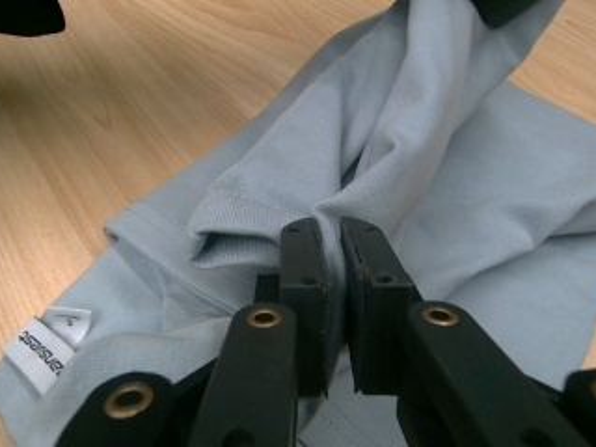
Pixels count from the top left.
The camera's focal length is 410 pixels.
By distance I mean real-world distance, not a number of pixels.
From the spot at column 585, row 416 to the spot at column 237, row 51 it is 10.3 inches.
Of the spot at column 92, row 198 and the spot at column 189, row 32, the shallower in depth is the spot at column 92, row 198.
Along the camera's viewing axis, the spot at column 546, row 49 is 10.5 inches out.
Between the spot at column 574, row 125 and the spot at column 585, row 416, the one closer to the camera is the spot at column 585, row 416.
The actual distance between the spot at column 574, row 125 and the spot at column 92, row 198 is close to 10.3 inches.
